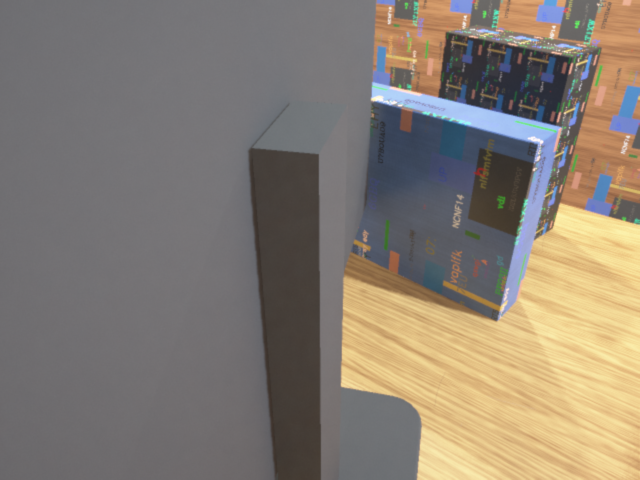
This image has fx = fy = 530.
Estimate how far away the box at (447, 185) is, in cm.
55.0
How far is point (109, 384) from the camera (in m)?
0.12
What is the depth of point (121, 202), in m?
0.12
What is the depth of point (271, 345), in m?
0.24
